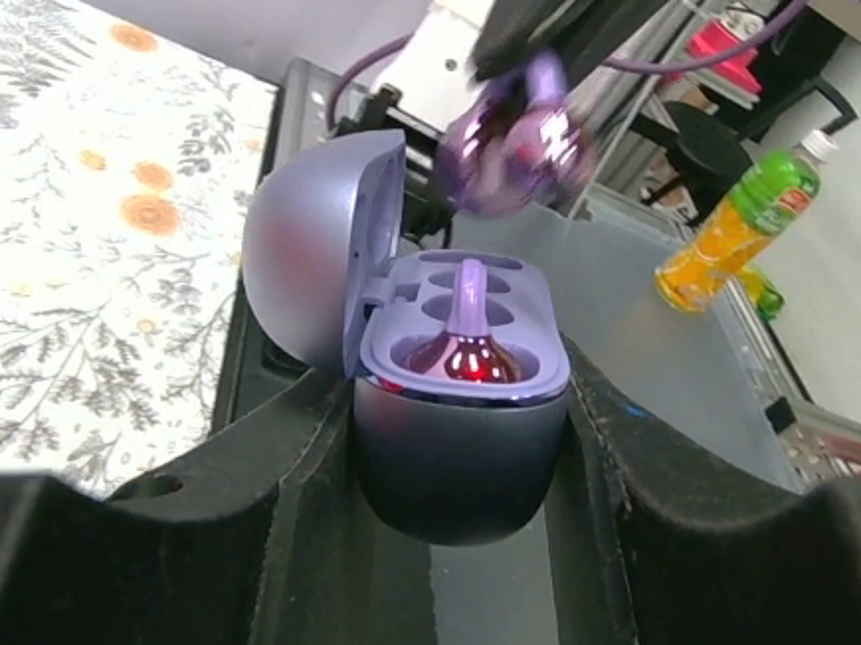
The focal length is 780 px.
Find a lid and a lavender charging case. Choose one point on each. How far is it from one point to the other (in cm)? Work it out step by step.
Lid: at (323, 216), depth: about 9.1 cm
Lavender charging case: at (452, 458), depth: about 8.8 cm
Gap across the image: about 3.1 cm
Depth gap = 9.1 - 8.8 = 0.3 cm
Straight-line distance = sqrt(gap across the image^2 + depth gap^2) = sqrt(3.1^2 + 0.3^2) = 3.1 cm
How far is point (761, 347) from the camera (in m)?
0.851
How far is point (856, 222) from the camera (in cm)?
251.1
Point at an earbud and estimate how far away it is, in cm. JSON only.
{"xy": [513, 151], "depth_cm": 10.5}
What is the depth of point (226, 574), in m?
0.055
